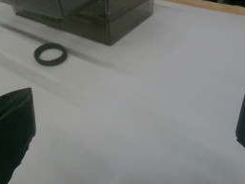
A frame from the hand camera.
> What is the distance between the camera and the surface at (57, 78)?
Roughly 9.7 inches.
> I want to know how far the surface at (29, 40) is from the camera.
Estimated at 12.4 inches.
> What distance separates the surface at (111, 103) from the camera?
It's 8.5 inches away.
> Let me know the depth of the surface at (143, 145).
Roughly 7.1 inches.
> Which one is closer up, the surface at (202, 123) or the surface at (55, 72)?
The nearer one is the surface at (202, 123).
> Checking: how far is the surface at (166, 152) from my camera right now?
Roughly 6.9 inches from the viewpoint.
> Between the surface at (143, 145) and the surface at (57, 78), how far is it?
Just about 5.2 inches.
